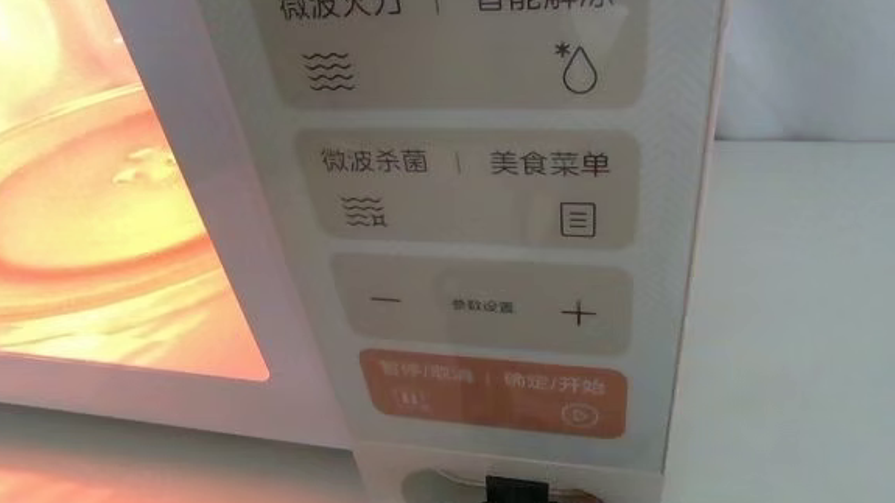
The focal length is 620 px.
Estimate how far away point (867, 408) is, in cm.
22.8
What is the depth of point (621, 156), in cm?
9.6
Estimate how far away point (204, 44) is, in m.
0.099
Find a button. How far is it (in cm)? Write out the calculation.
Position in the image: (565, 309)
Endpoints: (339, 295), (631, 312)
Size in pixels = sqrt((631 - 339)^2 + (312 - 295)^2) = 292 px
Real size: about 5.8 cm
Distance = focal length * real size / size in pixels = 620 * 5.8 / 292 = 12.3 cm
